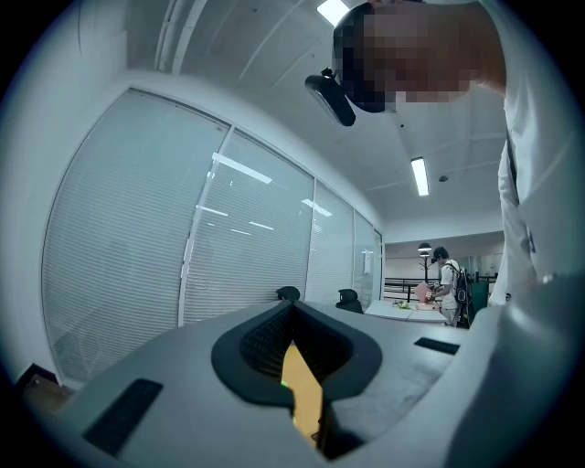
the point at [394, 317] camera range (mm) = 1224
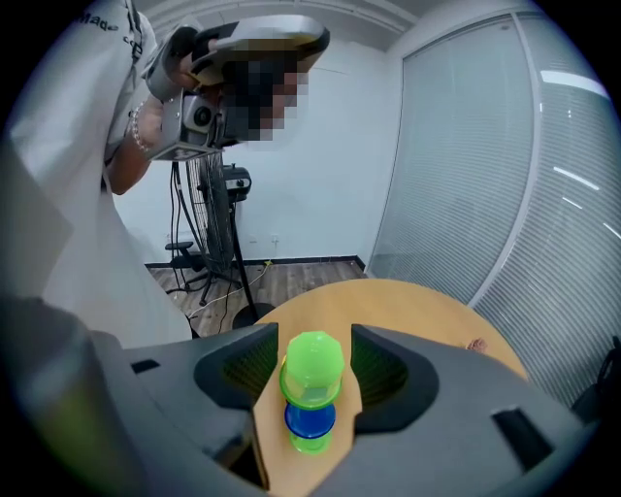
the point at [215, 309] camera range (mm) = 1176
